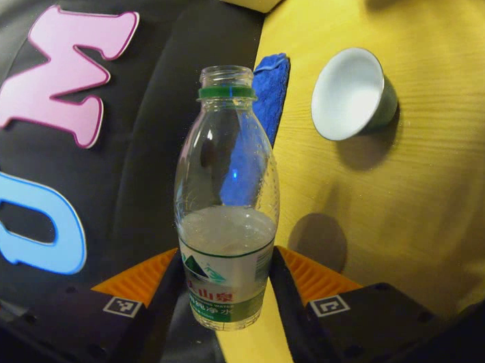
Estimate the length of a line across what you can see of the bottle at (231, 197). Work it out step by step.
Real span ≈ 5.4 cm
Endpoints: (174, 200), (278, 196)
Apparent span = √((278 - 174)² + (200 - 196)²) = 104 px
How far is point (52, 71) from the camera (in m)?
0.372
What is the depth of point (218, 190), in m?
0.101
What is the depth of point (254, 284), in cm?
11.0
